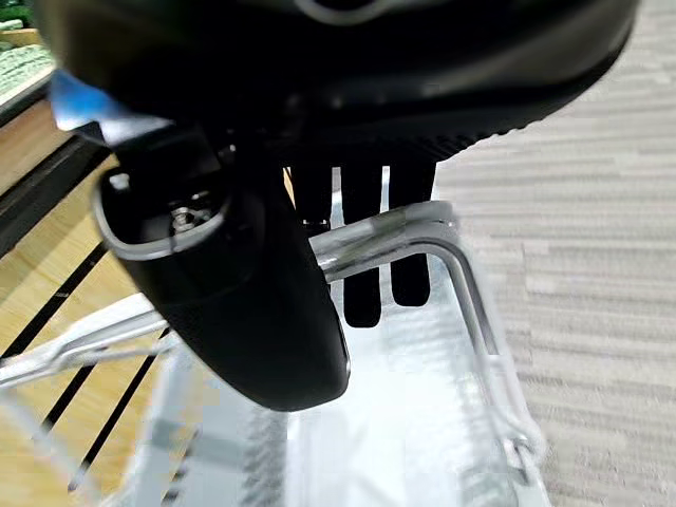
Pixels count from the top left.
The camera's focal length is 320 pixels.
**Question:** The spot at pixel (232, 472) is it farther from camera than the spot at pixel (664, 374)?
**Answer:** No

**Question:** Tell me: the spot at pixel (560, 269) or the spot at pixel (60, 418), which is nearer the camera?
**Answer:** The spot at pixel (60, 418)

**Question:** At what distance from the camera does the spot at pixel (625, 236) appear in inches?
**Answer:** 29.4 inches

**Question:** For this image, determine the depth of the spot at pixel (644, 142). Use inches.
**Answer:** 36.0 inches

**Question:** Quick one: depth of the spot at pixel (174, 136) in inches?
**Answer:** 2.2 inches

